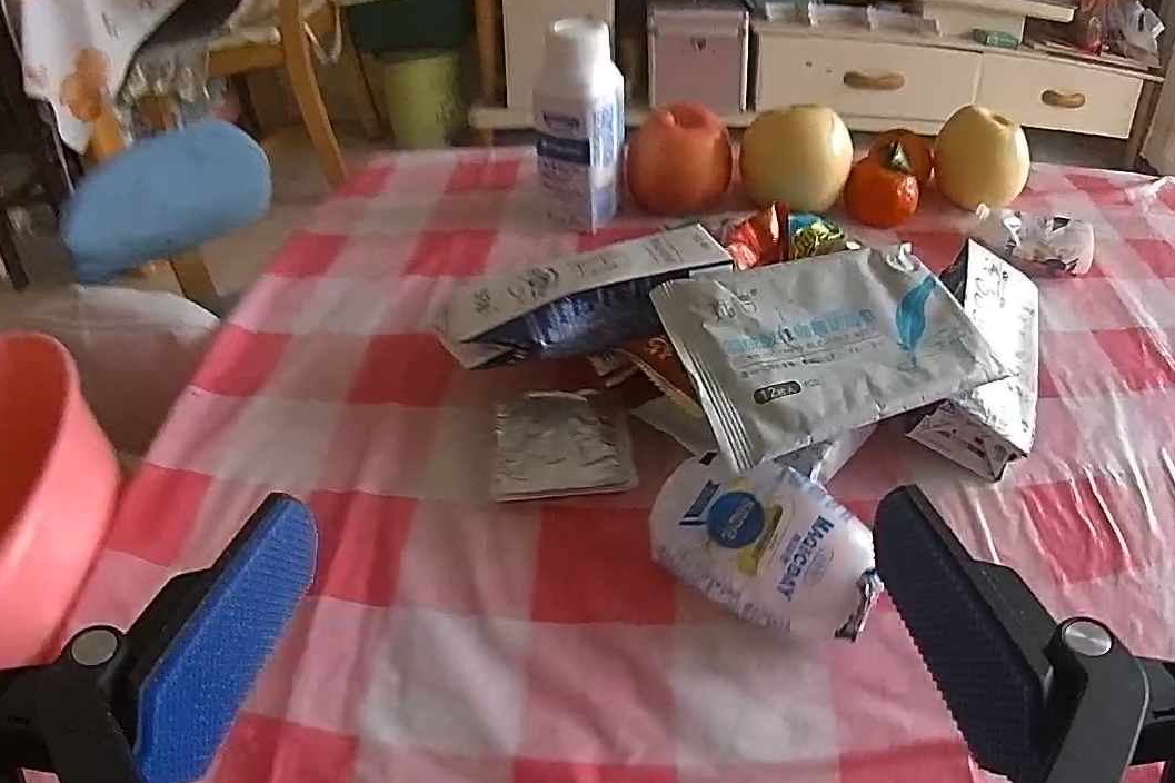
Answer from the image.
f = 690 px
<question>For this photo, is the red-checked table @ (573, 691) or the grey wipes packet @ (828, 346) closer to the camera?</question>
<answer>The closer one is the red-checked table.</answer>
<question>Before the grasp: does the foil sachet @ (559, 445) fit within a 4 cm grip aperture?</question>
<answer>nope</answer>
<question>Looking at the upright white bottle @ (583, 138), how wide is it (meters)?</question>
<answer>0.056 m</answer>
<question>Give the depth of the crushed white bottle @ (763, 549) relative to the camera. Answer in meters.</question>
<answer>It's about 0.235 m away.</answer>
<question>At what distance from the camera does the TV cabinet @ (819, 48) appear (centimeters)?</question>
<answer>That's 136.5 cm.</answer>
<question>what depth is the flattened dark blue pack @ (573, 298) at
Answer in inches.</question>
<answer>Roughly 11.8 in from the viewpoint.</answer>
